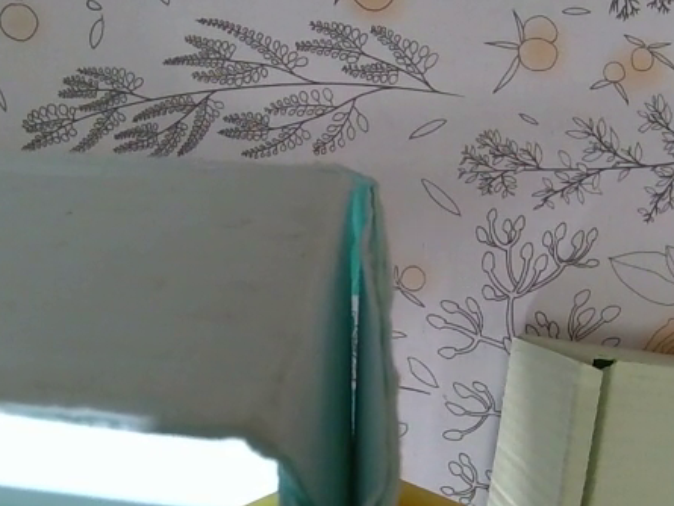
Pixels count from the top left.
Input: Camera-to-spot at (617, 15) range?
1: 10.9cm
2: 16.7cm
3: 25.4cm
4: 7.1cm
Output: 2
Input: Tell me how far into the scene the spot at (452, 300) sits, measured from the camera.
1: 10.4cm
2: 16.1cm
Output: 2
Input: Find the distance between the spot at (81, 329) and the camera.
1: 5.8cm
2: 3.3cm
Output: 1
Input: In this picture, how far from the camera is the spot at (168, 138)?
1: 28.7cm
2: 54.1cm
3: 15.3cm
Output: 3
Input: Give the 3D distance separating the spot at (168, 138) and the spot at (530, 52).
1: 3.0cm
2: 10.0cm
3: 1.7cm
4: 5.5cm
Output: 2
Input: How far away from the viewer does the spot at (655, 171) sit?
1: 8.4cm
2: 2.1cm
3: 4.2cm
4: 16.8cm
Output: 4
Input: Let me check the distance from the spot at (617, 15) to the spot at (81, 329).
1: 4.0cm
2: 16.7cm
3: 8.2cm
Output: 2
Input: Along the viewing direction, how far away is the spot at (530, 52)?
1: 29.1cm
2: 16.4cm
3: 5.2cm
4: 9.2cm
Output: 2
